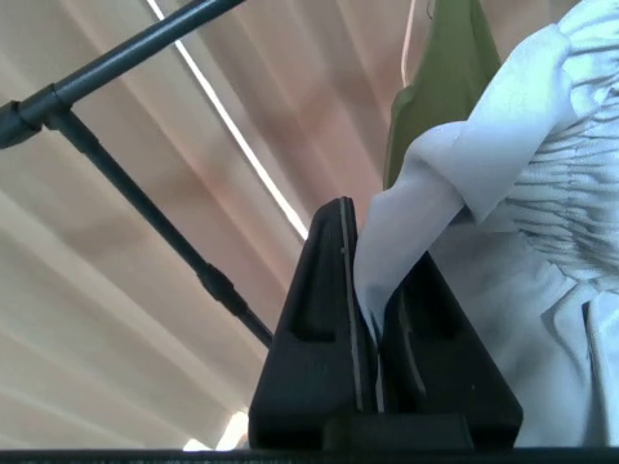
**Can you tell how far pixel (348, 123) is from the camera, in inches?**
About 31.8 in

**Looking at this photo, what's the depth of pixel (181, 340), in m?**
About 1.067 m

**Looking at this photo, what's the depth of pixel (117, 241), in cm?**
About 87.4 cm

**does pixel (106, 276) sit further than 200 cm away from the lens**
No

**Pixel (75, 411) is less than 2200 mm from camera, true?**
Yes

